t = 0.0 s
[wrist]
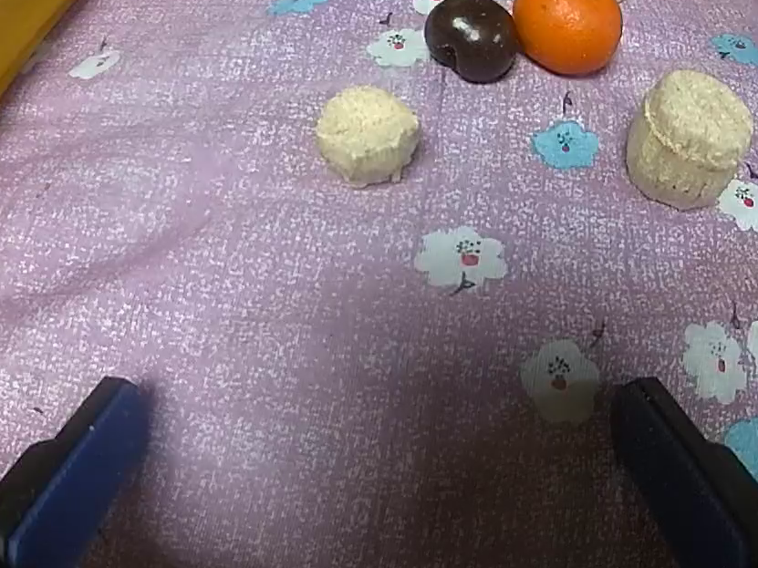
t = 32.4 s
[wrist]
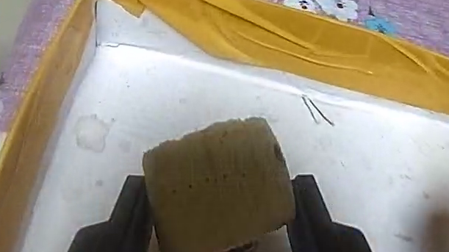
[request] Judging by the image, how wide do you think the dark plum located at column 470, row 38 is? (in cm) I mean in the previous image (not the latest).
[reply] 2.8
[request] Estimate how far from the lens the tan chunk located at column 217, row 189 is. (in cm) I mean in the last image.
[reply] 9.4
